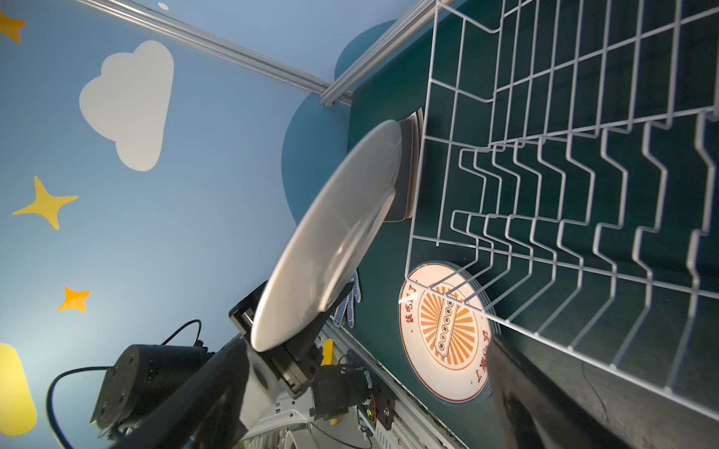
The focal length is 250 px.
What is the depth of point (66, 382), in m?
0.574
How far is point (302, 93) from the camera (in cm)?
85.1
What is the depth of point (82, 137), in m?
0.585
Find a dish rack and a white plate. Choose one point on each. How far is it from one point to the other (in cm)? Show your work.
Dish rack: at (570, 139), depth ≈ 30.0 cm
White plate: at (338, 228), depth ≈ 15.9 cm
Offset across the image ≈ 27.9 cm
Depth offset = 30.0 − 15.9 = 14.1 cm
Distance = √(offset across the image² + depth offset²) = √(27.9² + 14.1²) = 31.3 cm
